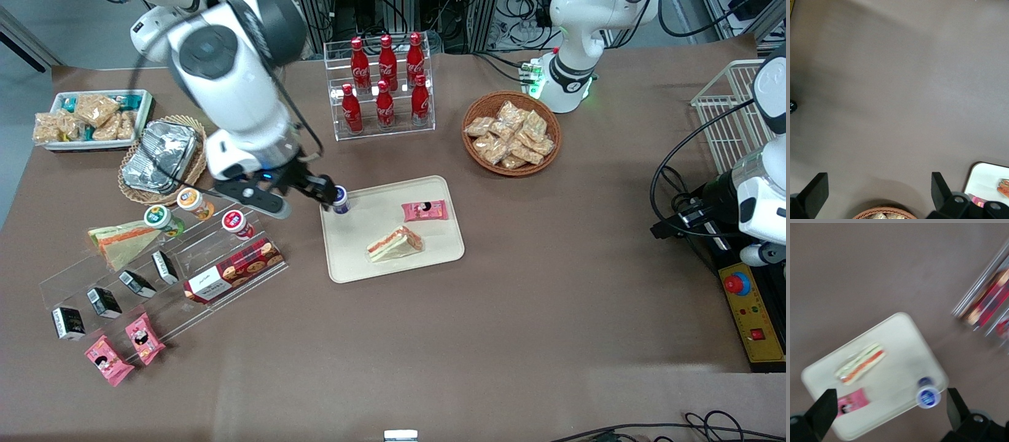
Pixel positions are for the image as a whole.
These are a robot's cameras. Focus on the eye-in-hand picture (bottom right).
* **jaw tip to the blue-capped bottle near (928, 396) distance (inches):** 13.8
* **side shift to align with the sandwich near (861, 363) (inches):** left by 4.8
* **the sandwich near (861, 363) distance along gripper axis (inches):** 14.8
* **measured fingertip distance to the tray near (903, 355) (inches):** 15.7
